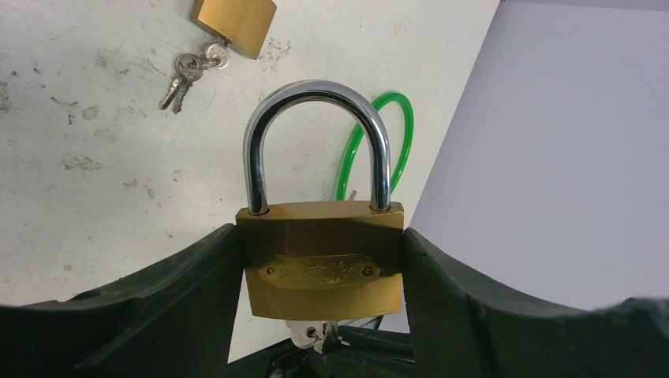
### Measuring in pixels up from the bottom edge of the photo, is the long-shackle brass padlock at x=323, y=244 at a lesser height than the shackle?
Yes.

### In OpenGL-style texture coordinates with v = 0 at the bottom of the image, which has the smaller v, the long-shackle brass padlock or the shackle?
The long-shackle brass padlock.

